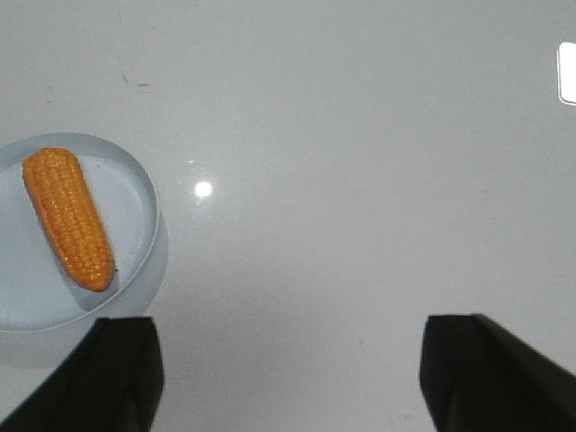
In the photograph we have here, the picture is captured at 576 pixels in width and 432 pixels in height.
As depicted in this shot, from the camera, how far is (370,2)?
1.922 feet

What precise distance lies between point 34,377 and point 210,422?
0.450 ft

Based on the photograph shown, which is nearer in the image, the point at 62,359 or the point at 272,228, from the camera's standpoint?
the point at 62,359

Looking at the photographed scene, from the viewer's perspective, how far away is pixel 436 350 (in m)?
0.100

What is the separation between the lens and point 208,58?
537 millimetres

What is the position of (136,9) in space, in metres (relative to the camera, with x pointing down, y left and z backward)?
(-0.226, 0.167, -0.566)

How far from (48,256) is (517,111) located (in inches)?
18.06

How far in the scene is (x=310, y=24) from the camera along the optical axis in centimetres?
56.6

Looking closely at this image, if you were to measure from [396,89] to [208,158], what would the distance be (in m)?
0.205

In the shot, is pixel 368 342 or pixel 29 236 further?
pixel 29 236

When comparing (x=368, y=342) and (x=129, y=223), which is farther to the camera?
(x=129, y=223)

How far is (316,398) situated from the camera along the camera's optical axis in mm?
386

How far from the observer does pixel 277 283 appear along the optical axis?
1.397ft

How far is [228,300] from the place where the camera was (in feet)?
1.371

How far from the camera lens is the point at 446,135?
503 mm

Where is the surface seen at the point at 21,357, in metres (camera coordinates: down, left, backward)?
(0.108, 0.204, -0.392)

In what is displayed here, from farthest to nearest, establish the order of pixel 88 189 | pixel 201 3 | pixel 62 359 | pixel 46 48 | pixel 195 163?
pixel 201 3, pixel 46 48, pixel 195 163, pixel 88 189, pixel 62 359

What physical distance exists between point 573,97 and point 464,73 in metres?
0.109

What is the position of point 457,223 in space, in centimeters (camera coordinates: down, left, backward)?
(0.7, -14.9, -45.8)

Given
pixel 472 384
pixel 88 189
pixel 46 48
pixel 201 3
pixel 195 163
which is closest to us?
pixel 472 384

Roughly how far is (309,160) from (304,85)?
0.091m

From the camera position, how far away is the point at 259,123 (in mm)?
501

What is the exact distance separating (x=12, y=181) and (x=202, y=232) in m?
0.179
